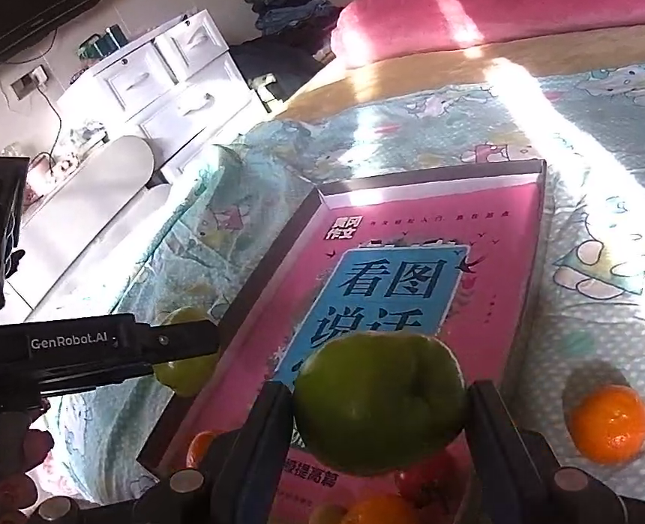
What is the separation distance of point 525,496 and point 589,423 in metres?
0.142

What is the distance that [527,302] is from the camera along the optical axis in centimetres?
23.8

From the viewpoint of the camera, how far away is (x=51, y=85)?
1.387m

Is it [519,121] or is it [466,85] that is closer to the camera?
[519,121]

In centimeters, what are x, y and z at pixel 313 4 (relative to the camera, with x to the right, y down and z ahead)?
(-8.1, -129.6, 206.5)

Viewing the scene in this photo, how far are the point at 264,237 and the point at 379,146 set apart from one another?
17.4 cm

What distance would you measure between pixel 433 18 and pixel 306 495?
2.628 ft

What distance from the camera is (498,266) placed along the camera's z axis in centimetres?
29.7

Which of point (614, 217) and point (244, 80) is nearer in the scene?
point (614, 217)

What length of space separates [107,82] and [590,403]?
152.1 cm

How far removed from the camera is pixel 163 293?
506 millimetres

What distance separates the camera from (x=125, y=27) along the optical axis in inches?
63.55

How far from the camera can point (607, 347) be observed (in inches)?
8.61

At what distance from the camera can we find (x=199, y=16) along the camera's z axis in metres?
1.478

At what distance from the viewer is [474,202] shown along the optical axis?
35.7cm

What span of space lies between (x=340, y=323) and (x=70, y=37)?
172.9cm

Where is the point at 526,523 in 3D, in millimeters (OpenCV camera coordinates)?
(33, 44, 63)

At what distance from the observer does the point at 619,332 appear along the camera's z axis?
0.221 m

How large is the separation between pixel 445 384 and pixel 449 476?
0.116m

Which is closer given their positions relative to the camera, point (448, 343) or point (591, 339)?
point (591, 339)

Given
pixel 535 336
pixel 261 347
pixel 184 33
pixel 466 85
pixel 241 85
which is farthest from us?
pixel 241 85

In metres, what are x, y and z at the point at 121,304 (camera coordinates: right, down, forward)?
(-0.257, 0.052, 0.547)

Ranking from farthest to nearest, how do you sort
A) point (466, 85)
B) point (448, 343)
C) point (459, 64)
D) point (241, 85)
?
point (241, 85) > point (459, 64) > point (466, 85) > point (448, 343)
